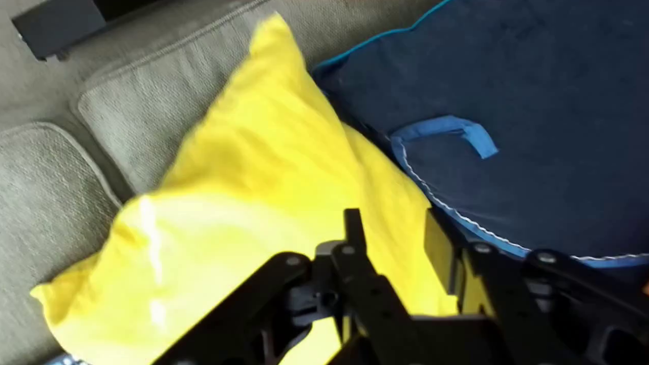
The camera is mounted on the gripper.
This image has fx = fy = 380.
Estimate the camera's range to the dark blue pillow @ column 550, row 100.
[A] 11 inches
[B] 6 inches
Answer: [A] 11 inches
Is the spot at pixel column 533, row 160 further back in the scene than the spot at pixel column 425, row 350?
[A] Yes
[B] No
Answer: [A] Yes
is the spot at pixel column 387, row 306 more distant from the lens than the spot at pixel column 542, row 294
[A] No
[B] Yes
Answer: [A] No
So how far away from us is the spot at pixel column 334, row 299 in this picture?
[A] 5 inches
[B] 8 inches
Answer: [A] 5 inches
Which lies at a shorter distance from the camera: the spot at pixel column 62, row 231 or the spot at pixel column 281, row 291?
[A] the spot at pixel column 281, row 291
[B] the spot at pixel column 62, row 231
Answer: [A] the spot at pixel column 281, row 291
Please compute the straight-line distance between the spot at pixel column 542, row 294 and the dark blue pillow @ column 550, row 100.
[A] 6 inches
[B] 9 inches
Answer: [B] 9 inches
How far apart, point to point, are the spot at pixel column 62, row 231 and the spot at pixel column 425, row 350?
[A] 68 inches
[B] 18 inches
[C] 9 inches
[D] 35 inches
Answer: [B] 18 inches
